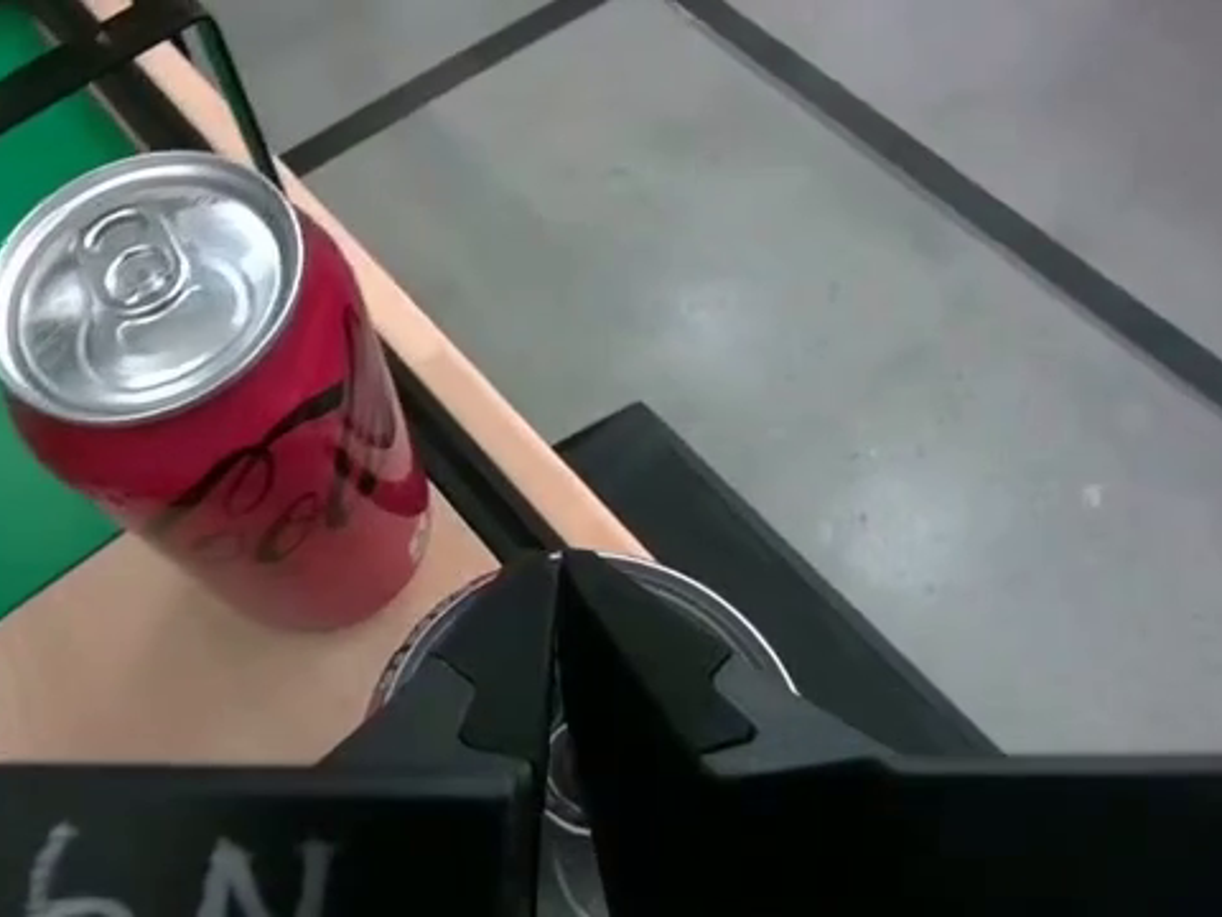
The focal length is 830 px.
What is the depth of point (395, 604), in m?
0.233
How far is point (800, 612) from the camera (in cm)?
59.7
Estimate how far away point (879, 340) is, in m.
1.256
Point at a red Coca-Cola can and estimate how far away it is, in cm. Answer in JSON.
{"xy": [176, 329], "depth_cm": 13.0}
